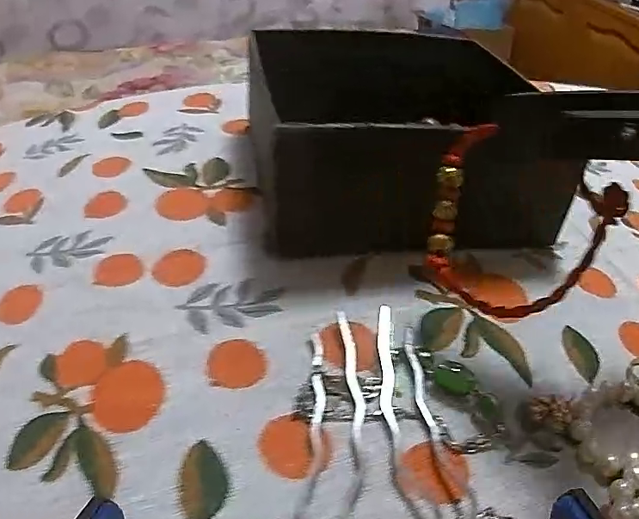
1. Is point column 187, row 16 or point column 482, row 369 the nearer one? Answer in a sentence.
Point column 187, row 16 and point column 482, row 369 differ in depth, and the closer of them is point column 482, row 369.
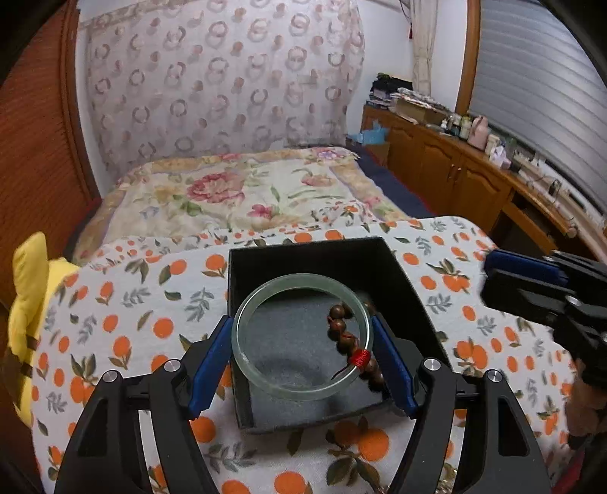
2. Is point column 169, row 167 or point column 161, row 268 the nearer one? Answer in a sentence.
Point column 169, row 167 and point column 161, row 268 differ in depth, and the closer of them is point column 161, row 268.
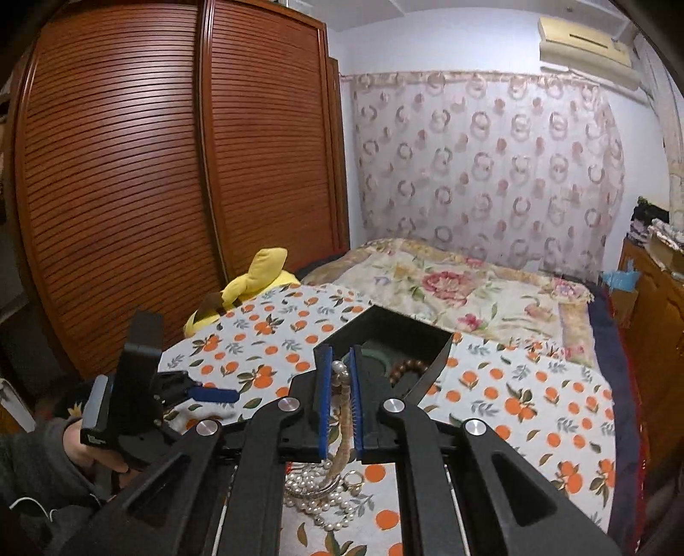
3. Is point column 334, row 204 or point column 321, row 514 the nearer one? Answer in a sentence.
Point column 334, row 204 and point column 321, row 514 differ in depth, and the closer of them is point column 321, row 514.
